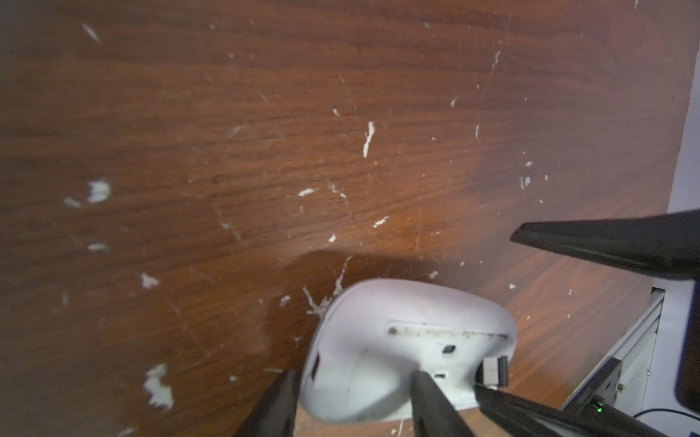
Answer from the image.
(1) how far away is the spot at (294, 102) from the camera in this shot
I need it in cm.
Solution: 9.0 cm
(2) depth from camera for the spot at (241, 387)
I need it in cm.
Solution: 9.0 cm
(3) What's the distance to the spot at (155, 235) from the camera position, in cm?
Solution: 7.3 cm
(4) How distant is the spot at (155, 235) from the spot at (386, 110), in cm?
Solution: 9.8 cm
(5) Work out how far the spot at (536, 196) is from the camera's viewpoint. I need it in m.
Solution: 0.181 m
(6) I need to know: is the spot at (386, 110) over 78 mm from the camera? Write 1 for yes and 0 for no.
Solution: 1
